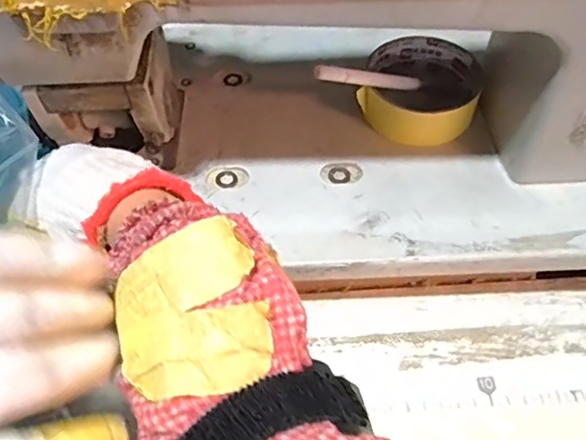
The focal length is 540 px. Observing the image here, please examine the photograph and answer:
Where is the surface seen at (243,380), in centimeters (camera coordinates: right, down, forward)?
(-1.7, 5.6, 18.9)

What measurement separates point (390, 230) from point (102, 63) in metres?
0.19

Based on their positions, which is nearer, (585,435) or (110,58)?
(110,58)

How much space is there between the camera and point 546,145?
1.084 ft

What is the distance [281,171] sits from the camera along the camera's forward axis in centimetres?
36.5

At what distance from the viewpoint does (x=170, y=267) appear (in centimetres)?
20.2

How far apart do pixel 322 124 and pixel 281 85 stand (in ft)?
0.17

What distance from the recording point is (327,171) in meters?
0.36

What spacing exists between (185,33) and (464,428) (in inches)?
14.24

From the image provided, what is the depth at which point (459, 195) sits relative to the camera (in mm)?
351

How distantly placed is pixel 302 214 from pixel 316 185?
0.083ft

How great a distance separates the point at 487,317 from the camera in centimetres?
35.8

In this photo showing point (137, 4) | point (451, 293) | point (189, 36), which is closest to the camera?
point (137, 4)

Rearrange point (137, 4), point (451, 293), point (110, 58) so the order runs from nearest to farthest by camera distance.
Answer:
point (137, 4) < point (110, 58) < point (451, 293)

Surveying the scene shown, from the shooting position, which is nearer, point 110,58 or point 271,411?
point 271,411

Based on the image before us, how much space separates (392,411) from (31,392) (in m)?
0.22

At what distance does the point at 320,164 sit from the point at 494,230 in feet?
0.39

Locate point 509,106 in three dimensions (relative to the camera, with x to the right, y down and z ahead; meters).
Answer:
(0.153, -0.080, 0.384)

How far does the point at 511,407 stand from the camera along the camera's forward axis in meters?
0.32

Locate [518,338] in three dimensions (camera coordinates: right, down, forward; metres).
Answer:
(0.145, 0.076, 0.349)

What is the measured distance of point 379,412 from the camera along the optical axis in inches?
12.69

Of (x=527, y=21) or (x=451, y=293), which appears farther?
(x=451, y=293)

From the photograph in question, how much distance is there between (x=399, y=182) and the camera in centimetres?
35.7
